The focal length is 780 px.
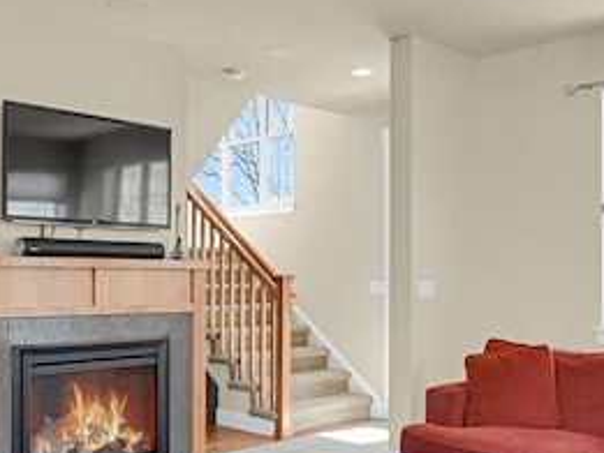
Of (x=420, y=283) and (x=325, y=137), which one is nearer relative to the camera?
(x=420, y=283)

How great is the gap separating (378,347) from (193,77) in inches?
110

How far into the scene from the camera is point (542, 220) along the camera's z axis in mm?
5302

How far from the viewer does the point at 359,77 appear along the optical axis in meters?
6.05

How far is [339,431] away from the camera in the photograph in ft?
20.3

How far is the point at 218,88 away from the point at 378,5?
208 centimetres

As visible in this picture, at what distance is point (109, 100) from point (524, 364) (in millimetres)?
2905

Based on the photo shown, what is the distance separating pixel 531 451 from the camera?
353cm

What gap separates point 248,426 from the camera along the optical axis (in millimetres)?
6196

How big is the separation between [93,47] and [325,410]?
340 centimetres

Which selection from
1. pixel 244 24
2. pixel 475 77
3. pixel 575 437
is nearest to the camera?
pixel 575 437

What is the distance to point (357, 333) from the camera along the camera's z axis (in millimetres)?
7028

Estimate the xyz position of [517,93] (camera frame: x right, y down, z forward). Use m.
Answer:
(1.48, -0.91, 5.48)

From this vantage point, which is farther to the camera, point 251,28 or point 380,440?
point 380,440

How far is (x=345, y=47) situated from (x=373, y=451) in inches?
110

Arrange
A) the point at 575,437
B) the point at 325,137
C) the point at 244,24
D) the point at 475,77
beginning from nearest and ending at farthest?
the point at 575,437
the point at 244,24
the point at 475,77
the point at 325,137

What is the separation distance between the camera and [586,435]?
153 inches

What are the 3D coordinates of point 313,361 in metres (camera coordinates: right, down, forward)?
(0.10, 1.25, 7.09)

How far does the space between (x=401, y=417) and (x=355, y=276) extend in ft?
7.37

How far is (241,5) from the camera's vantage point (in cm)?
450

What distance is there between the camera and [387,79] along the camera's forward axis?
6176mm

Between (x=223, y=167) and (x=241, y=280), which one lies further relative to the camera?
(x=223, y=167)

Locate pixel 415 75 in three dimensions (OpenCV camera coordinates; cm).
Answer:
(73, -97, 512)
